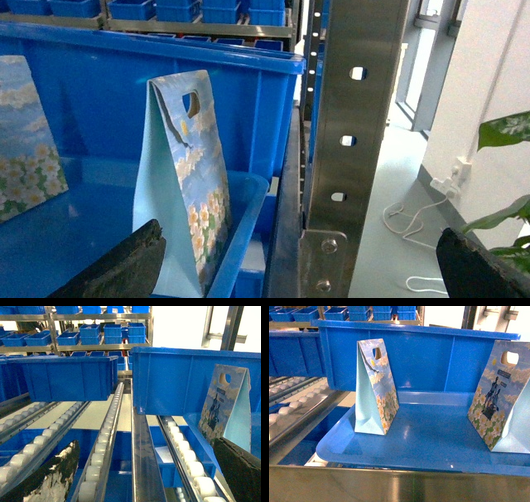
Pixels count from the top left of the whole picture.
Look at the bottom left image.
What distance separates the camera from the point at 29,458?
321 millimetres

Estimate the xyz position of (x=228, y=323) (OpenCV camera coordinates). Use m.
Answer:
(0.473, -0.422, 0.816)

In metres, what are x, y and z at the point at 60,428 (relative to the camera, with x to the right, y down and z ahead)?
(-0.205, 0.058, 0.454)

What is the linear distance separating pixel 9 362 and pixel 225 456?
744mm

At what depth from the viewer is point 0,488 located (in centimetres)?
25.5

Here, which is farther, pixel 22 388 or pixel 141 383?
pixel 22 388

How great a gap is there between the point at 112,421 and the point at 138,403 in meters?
0.104

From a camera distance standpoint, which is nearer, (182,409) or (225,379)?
(225,379)

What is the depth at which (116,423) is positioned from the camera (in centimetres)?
49.8

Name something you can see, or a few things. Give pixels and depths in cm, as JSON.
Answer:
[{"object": "flower gift bag", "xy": [224, 404], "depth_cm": 28.6}, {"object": "conveyor", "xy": [101, 449], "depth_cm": 33.9}]

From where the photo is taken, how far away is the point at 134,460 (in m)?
0.294

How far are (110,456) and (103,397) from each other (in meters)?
0.365

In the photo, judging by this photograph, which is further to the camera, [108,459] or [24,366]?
[24,366]

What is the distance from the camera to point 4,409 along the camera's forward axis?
0.548 meters

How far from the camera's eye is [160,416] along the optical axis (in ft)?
1.631

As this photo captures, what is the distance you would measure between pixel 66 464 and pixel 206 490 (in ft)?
0.722

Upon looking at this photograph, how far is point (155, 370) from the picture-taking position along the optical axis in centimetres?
39.7

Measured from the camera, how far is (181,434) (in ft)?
1.234
